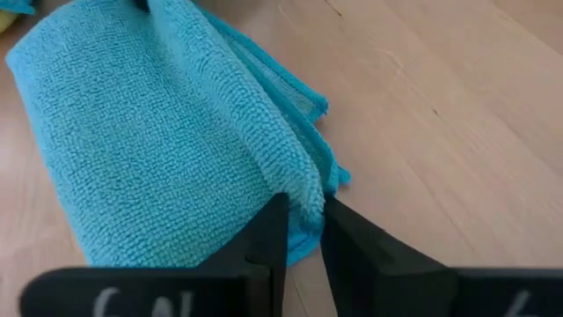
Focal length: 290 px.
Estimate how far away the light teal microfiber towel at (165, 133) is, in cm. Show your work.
Actual size ≈ 12.1 cm
Edges: (34, 133), (318, 133)
Size in the image = 318 - 34 = 284 px
Depth = focal length × actual size / size in the image = 290 × 12.1 / 284 = 12.4 cm
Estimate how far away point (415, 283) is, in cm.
4.0
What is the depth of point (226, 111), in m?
0.116
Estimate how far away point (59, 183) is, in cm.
11.2
